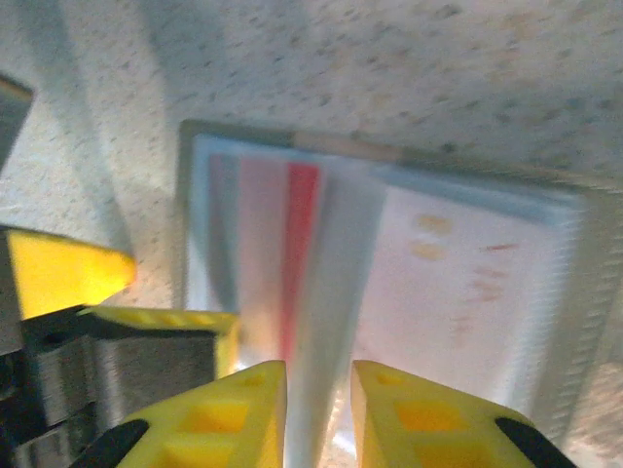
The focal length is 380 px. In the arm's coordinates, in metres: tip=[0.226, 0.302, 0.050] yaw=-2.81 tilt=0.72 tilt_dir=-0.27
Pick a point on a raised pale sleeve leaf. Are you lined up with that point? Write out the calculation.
Raised pale sleeve leaf: at (337, 253)
Going straight down, the gripper lands at: (375, 344)
Offset right in the image ≈ -0.014 m
Offset up in the image ≈ 0.027 m
Image right, in the arm's axes = (cos(yaw), sin(yaw)) = (cos(-2.81), sin(-2.81)) = (-0.946, -0.326)
Image up, in the arm's axes = (-sin(yaw), cos(yaw)) = (0.326, -0.946)
Move = offset right * image right + offset up * image up = -0.014 * (-0.946, -0.326) + 0.027 * (0.326, -0.946) = (0.022, -0.021) m
Target = tip + move = (0.226, 0.302) + (0.022, -0.021) = (0.248, 0.281) m
Length of the move = sqrt(0.022^2 + (-0.021)^2) = 0.030 m
Lined up (within 0.02 m)? 0.030 >= 0.02, so no
